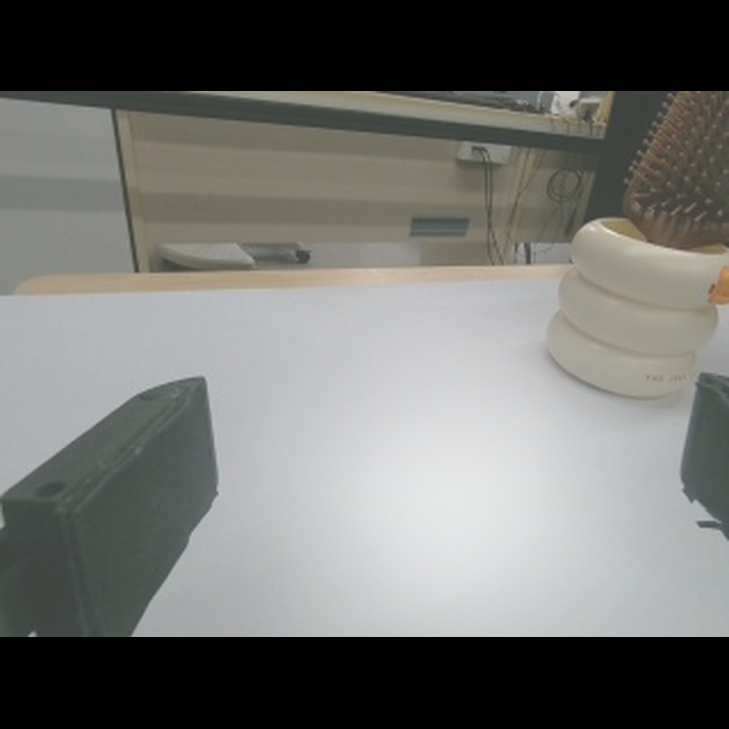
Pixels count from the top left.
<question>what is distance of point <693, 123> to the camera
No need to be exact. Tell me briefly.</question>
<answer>It's roughly 12 inches from the lens.</answer>
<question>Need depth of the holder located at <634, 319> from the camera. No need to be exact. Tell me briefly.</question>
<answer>11 inches.</answer>
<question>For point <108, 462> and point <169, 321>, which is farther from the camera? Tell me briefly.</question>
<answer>Probably point <169, 321>.</answer>
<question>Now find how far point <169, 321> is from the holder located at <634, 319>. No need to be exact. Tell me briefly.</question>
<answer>Somewhere around 12 inches.</answer>
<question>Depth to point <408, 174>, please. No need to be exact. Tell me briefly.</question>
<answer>It's roughly 58 inches from the lens.</answer>
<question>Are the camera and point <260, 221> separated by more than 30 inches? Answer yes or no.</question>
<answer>yes</answer>
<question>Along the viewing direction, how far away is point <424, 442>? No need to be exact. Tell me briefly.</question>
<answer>It's 10 inches away.</answer>
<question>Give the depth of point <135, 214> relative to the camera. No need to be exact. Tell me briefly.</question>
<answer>I'd say 51 inches.</answer>
